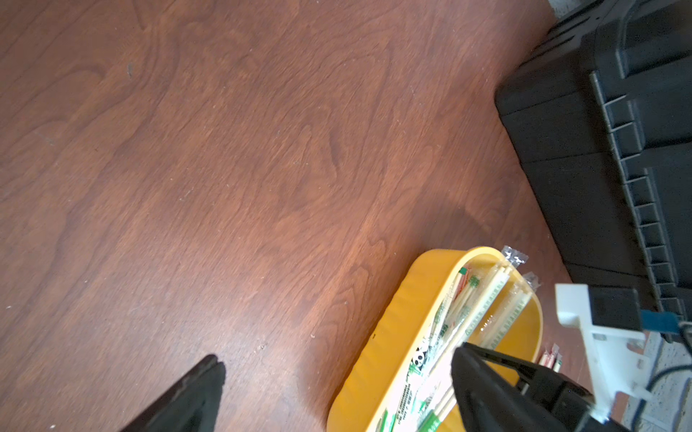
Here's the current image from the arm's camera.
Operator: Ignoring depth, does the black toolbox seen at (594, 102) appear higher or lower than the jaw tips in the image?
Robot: Higher
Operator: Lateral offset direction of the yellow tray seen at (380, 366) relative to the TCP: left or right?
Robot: Right
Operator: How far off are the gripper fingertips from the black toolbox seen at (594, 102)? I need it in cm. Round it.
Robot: 31 centimetres
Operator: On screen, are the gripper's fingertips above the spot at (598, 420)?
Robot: Yes
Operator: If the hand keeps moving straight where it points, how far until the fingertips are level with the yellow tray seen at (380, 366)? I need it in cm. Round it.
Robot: 7 centimetres
